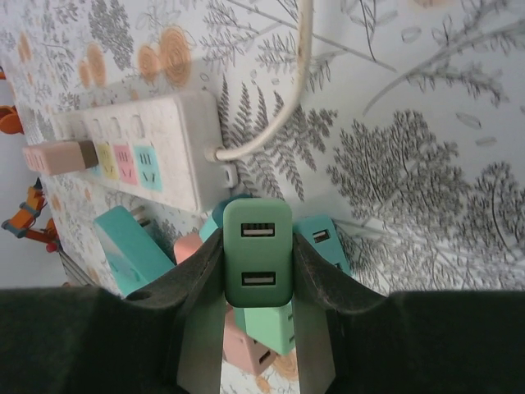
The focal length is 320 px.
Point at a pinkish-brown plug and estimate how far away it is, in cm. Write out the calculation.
Location: (61, 156)
Endpoints: (58, 141), (63, 173)
Span in the image = √((63 - 58)² + (173 - 141)²) = 32 px
Real span ≈ 3.0 cm
Distance from the camera = focal length × real span / span in the image = 320 × 3.0 / 32 = 30.0 cm
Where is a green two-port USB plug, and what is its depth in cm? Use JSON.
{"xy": [257, 250], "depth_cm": 11.8}
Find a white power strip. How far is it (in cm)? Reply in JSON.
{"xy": [143, 152], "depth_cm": 24.0}
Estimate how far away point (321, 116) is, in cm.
16.0
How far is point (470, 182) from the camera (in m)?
0.122
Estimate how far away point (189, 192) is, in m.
0.211
